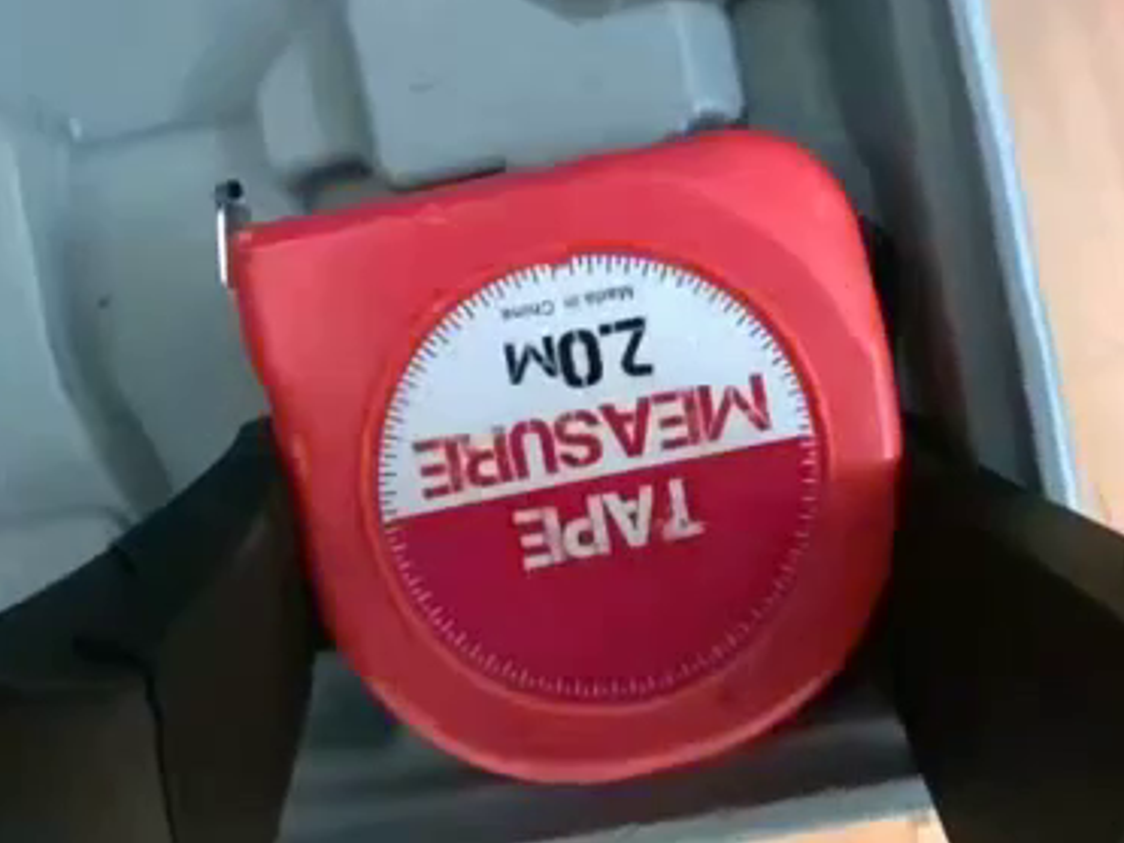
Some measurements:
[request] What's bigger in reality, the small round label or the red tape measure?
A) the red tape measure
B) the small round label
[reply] A) the red tape measure
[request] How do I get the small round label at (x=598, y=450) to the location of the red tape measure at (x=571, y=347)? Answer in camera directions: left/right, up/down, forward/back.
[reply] 0.2 centimeters left, 0.9 centimeters up, 0.1 centimeters back.
